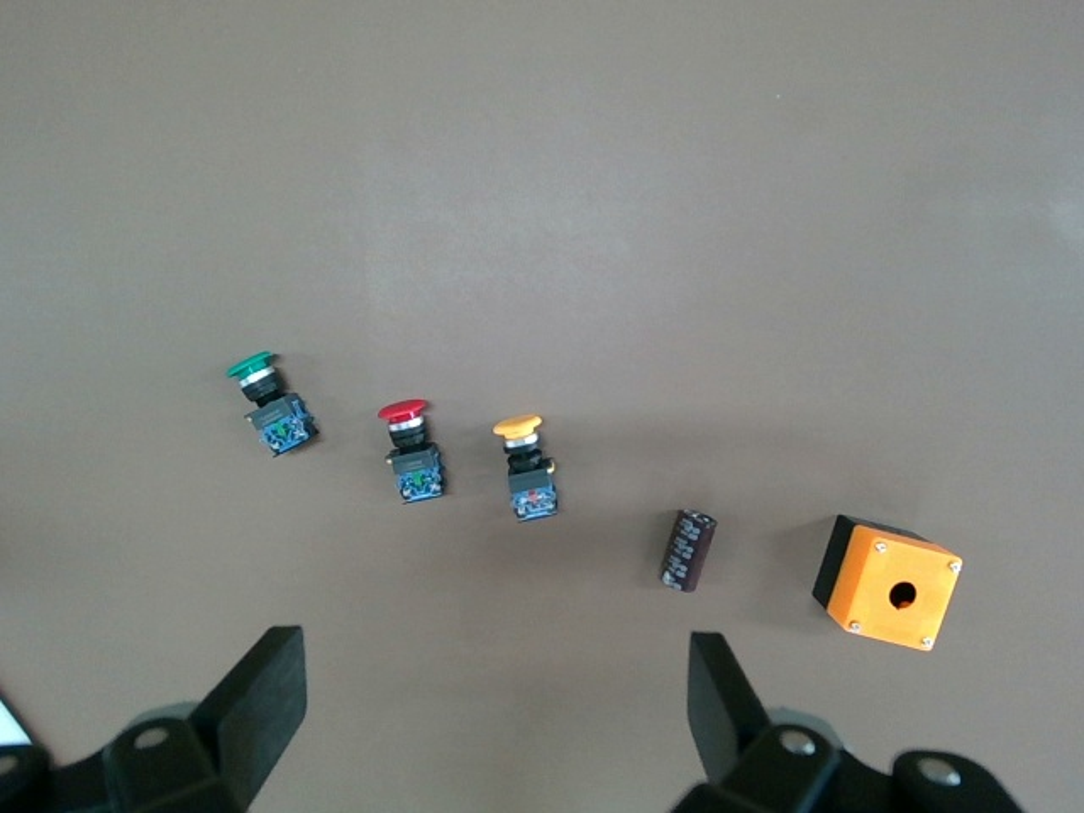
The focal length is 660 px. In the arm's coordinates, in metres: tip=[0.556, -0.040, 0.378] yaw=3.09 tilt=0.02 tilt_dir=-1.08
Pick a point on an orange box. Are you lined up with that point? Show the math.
Orange box: pixel (886, 583)
Spot straight below the gripper: (533, 440)
Offset right in the image ≈ 0.268 m
Offset up in the image ≈ -0.107 m
Image right, in the arm's axes = (cos(yaw), sin(yaw)) = (cos(3.09), sin(3.09)) = (-0.999, 0.052)
Image up, in the arm's axes = (-sin(yaw), cos(yaw)) = (-0.052, -0.999)
Move = offset right × image right + offset up × image up = 0.268 × (-0.999, 0.052) + (-0.107) × (-0.052, -0.999) = (-0.262, 0.121) m
Goal = tip + move = (0.556, -0.040) + (-0.262, 0.121) = (0.294, 0.081) m
Distance to move = √((-0.262)² + 0.121²) = 0.289 m
Lined up (within 0.02 m)? 0.289 ≥ 0.02, so no
